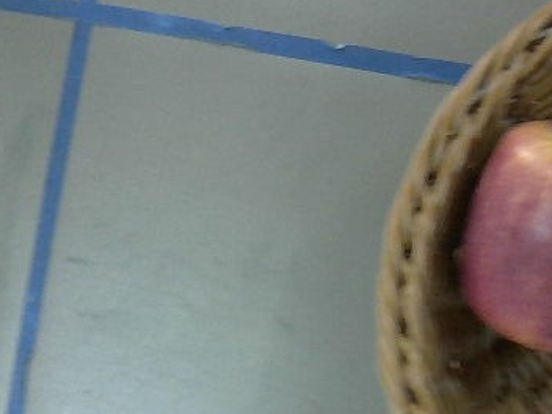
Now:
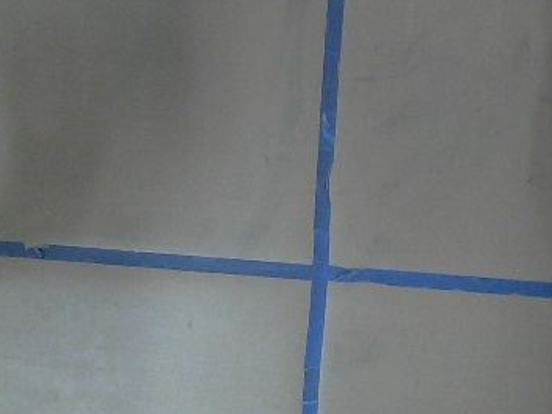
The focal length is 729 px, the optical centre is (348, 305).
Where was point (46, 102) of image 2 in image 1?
out of view
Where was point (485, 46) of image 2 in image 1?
[219, 243]
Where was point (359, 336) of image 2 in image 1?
out of view
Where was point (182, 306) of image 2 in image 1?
out of view
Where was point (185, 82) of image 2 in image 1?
out of view
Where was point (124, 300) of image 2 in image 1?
out of view
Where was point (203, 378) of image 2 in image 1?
out of view
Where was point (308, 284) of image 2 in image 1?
out of view
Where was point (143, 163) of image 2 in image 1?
out of view
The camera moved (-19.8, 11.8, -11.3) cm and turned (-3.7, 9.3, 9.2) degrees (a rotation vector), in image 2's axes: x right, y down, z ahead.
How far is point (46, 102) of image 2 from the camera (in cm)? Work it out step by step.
Same point in image 1: out of view, so can't triangulate
Depth ~ 45.2 cm
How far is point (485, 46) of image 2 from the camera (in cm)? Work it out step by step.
Same point in image 1: (219, 243)
Lens distortion: small
With the camera's turn undone = (219, 243) rotated by (3.7, -9.3, -9.2) degrees = (79, 224)
Disparity in x = 79 - 485 = -406 px
Pixels from centre = 79 - 348 = -269 px
Depth = (focal length * move right - pixels from centre * move ahead) / disparity = (729 * (-19.8) - (-269) * (-11.3)) / (-406) = (-14434.2 - 3039.7) / (-406) = -17473.9 / (-406) = 43.0 cm
